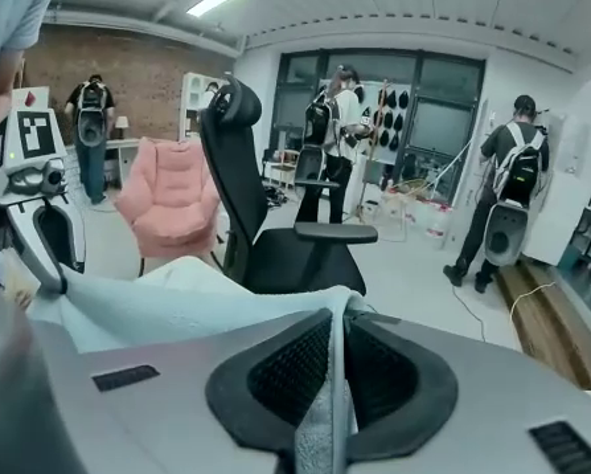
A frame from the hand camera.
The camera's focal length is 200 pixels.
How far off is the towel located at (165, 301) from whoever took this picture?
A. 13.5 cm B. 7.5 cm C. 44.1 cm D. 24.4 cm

D

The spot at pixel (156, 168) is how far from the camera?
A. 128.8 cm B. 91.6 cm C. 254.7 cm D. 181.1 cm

A

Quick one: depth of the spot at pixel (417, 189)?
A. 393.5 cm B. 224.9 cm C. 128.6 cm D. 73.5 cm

B

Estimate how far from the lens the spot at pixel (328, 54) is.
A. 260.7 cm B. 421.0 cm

A

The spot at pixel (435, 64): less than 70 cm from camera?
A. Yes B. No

B

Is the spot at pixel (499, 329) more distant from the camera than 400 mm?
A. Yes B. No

A

